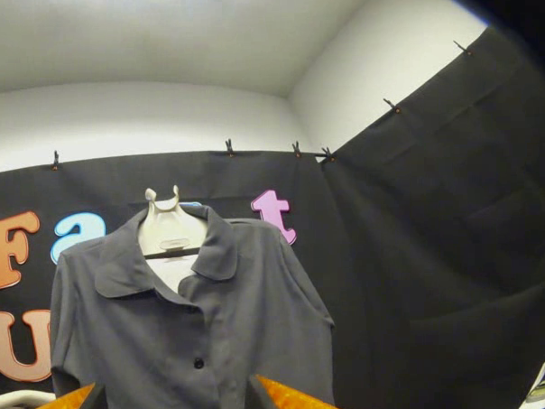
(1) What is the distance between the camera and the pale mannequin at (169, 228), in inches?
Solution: approximately 19 in
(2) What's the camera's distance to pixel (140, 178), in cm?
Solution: approximately 121 cm
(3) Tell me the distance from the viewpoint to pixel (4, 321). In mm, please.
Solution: approximately 647 mm
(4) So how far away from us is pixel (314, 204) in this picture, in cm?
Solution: approximately 148 cm
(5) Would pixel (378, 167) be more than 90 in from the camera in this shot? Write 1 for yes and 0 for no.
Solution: 0
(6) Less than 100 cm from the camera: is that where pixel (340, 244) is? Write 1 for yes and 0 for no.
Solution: 0
